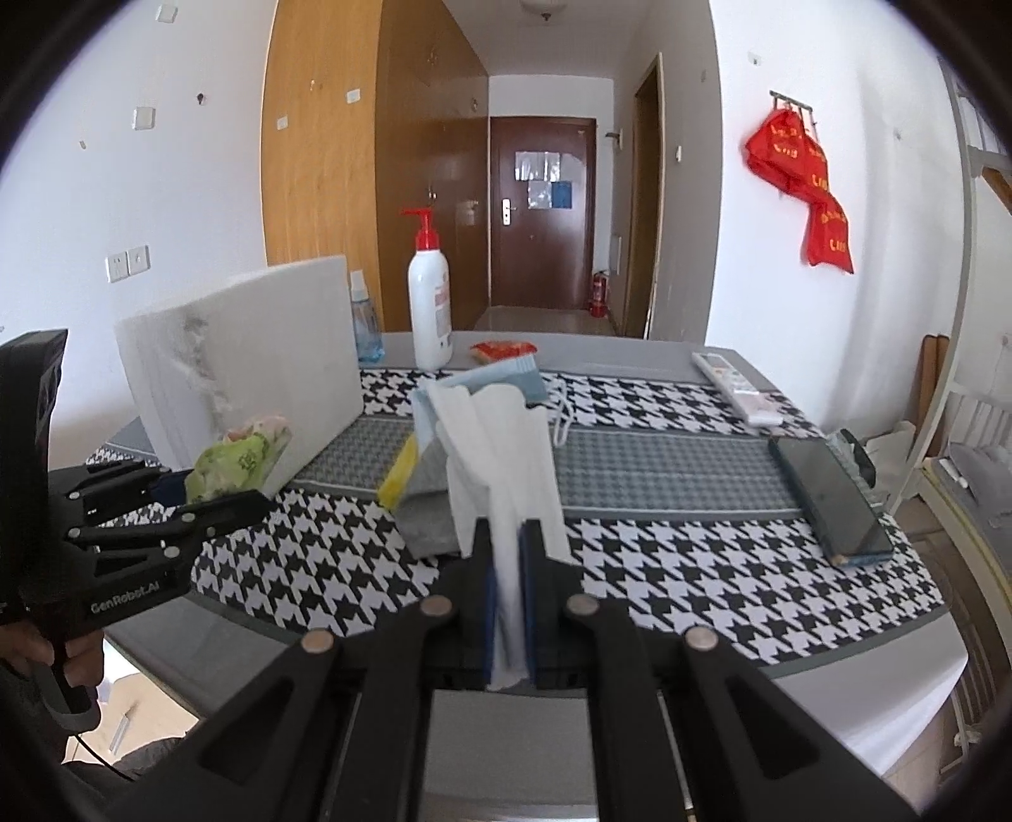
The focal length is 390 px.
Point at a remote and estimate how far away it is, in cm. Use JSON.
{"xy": [739, 392], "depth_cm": 38.2}
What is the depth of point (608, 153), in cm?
293.6
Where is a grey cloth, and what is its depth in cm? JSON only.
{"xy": [423, 518], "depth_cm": 22.2}
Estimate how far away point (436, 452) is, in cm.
24.4
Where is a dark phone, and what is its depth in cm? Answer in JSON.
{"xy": [802, 469], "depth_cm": 26.6}
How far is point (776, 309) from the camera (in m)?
1.153
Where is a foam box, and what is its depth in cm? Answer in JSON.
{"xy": [265, 343], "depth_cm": 23.3}
